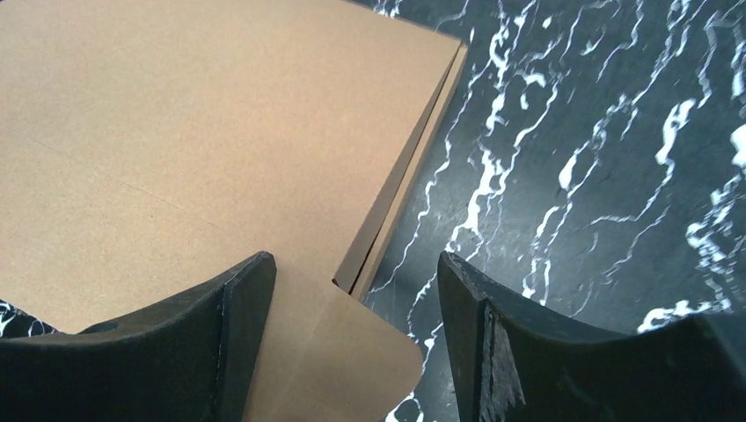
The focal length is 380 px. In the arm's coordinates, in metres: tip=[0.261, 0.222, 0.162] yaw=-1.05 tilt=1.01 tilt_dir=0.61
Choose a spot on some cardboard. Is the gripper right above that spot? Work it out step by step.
Cardboard: pixel (213, 122)
Spot straight below the gripper: (365, 260)
Offset right in the picture ≈ -0.074 m
Offset up in the picture ≈ 0.068 m
Picture right, in the arm's axes = (cos(yaw), sin(yaw)) = (cos(-1.05), sin(-1.05)) = (0.498, -0.867)
Picture up, in the arm's axes = (-sin(yaw), cos(yaw)) = (0.867, 0.498)
Move = offset right × picture right + offset up × picture up = -0.074 × (0.498, -0.867) + 0.068 × (0.867, 0.498) = (0.022, 0.098) m
Target = tip + move = (0.261, 0.222) + (0.022, 0.098) = (0.283, 0.320) m
Length of the move = √(0.022² + 0.098²) = 0.100 m
Lined up (within 0.02 m)? 0.100 ≥ 0.02, so no
